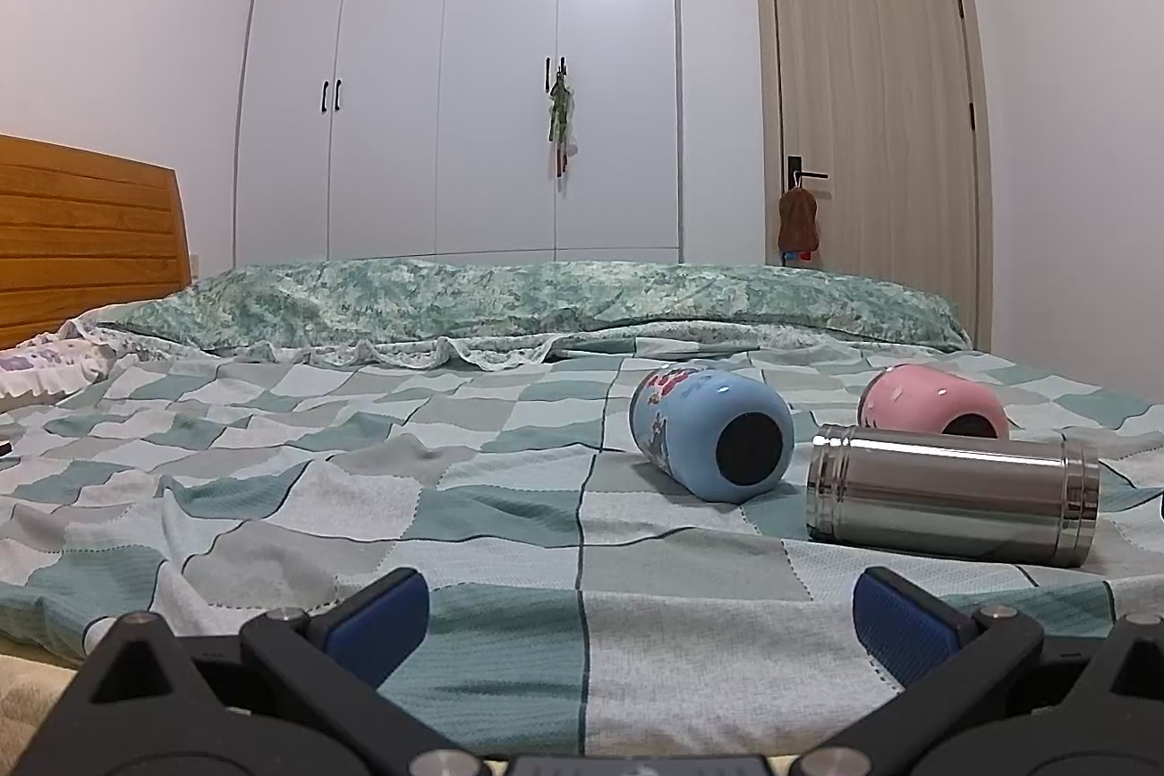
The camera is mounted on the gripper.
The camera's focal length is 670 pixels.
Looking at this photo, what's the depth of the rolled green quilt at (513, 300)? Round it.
Roughly 1.17 m from the viewpoint.
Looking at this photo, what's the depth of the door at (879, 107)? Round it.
Roughly 2.22 m from the viewpoint.
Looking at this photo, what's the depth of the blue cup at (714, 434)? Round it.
Roughly 0.39 m from the viewpoint.
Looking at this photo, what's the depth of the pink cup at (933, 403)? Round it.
Roughly 0.40 m from the viewpoint.
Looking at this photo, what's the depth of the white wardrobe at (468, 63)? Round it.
Roughly 2.12 m from the viewpoint.
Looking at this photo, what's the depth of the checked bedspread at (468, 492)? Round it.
Roughly 0.40 m from the viewpoint.
